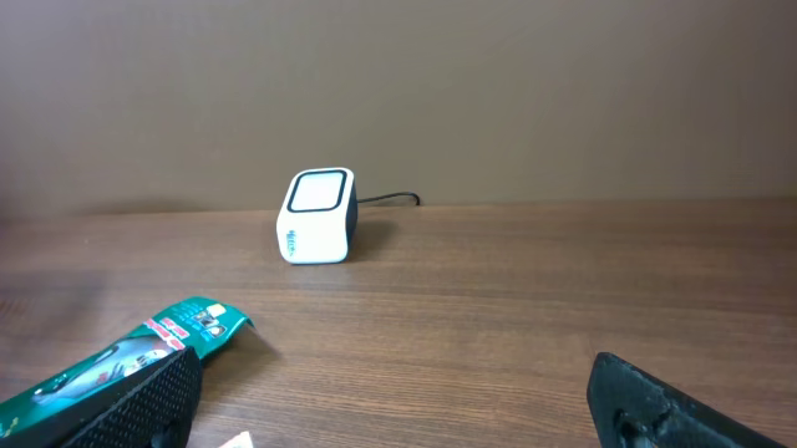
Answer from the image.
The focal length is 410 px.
Operator: How far forward until the jaws are level with the scanner (millimeters)?
Robot: Roughly 383 mm ahead of the tips.
Operator: how far is the scanner off the gripper centerline, left or right (millimeters)?
Robot: Approximately 97 mm to the left.
